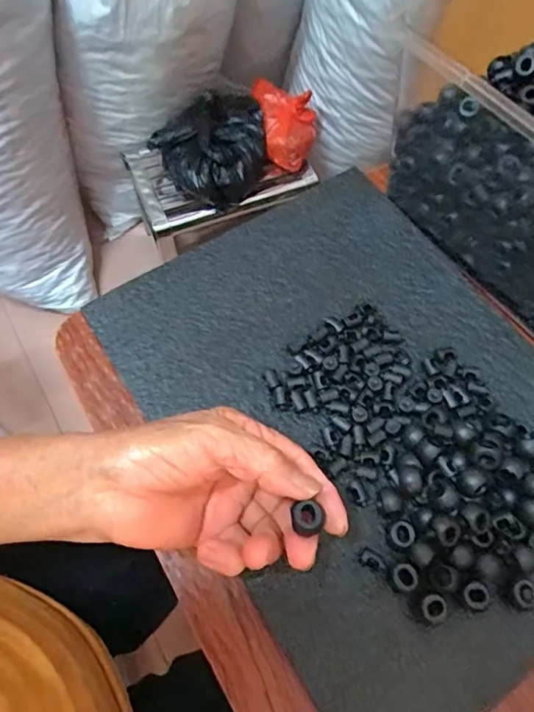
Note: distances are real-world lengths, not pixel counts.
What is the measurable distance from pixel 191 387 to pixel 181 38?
62.4 cm

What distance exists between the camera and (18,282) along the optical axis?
0.91 metres

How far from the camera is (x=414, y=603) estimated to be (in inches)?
11.12

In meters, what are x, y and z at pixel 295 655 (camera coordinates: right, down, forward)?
(0.015, 0.163, 0.282)

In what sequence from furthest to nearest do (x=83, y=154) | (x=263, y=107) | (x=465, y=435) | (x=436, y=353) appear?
(x=83, y=154)
(x=263, y=107)
(x=436, y=353)
(x=465, y=435)

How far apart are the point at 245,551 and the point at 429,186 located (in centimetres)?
27.8

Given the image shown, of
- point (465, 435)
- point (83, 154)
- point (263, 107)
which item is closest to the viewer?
point (465, 435)

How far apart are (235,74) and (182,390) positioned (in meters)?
0.87

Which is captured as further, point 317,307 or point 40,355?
point 40,355

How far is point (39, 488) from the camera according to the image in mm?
255

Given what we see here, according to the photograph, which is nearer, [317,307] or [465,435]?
[465,435]

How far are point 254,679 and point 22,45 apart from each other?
0.81 meters

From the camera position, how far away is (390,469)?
31.6 centimetres

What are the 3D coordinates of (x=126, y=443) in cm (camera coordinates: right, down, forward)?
(-6.8, 4.2, 25.1)

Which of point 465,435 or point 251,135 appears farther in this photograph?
point 251,135

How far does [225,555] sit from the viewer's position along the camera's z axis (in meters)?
0.25

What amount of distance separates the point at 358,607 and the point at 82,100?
89.3 centimetres

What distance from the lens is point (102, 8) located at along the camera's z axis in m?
0.71

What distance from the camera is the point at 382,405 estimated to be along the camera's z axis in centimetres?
33.1

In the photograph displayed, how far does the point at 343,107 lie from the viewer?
82.5cm

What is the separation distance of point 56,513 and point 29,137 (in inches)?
27.89

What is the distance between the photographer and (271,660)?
28.5 centimetres

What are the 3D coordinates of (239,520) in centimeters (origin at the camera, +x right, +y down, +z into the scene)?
(-1.5, 9.1, 28.6)
